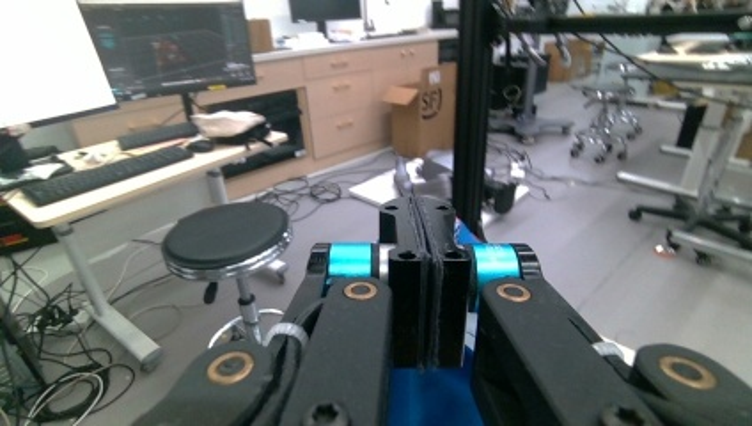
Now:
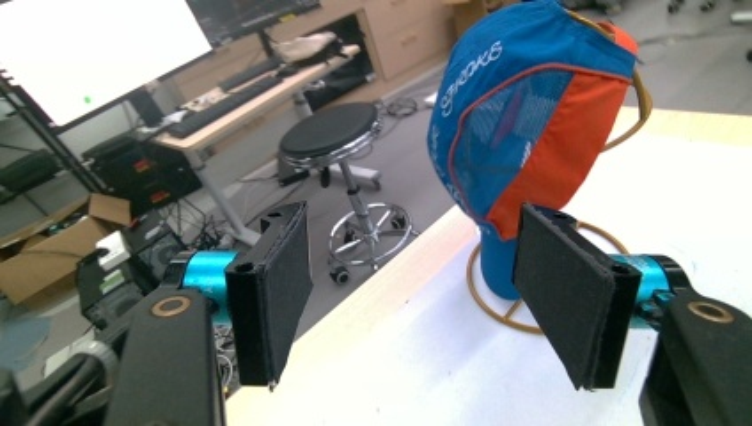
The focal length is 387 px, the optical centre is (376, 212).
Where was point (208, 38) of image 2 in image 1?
[114, 89]
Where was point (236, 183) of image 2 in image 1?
[119, 245]
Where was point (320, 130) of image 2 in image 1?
[220, 232]
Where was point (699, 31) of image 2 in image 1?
[593, 179]
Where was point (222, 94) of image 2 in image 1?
[117, 154]
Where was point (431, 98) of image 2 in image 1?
[355, 189]
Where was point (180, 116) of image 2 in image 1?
[49, 171]
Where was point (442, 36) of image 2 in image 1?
[377, 128]
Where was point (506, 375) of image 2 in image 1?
out of view
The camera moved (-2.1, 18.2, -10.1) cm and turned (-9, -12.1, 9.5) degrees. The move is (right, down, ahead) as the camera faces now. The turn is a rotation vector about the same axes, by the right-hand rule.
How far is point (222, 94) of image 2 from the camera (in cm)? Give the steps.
In image 1: (117, 154)
Lens distortion: small
Corrected for the turn = (117, 154) rotated by (9, 12.1, -9.5) degrees = (207, 134)
Shift in y = 134 - 94 = 40 px
Pixels from centre = 134 - 212 = -78 px
Depth = (focal length * move down - pixels from centre * move ahead) / shift = (387 * 18.2 - (-78) * (-10.1)) / 40 = (7043.4 - 787.8) / 40 = 6255.6 / 40 = 156.4 cm
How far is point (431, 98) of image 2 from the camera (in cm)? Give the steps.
In image 1: (355, 189)
Lens distortion: small
Corrected for the turn = (355, 189) rotated by (9, 12.1, -9.5) degrees = (429, 123)
Shift in y = 123 - 98 = 25 px
Pixels from centre = 123 - 212 = -89 px
Depth = (focal length * move down - pixels from centre * move ahead) / shift = (387 * 18.2 - (-89) * (-10.1)) / 25 = (7043.4 - 898.9) / 25 = 6144.5 / 25 = 245.8 cm
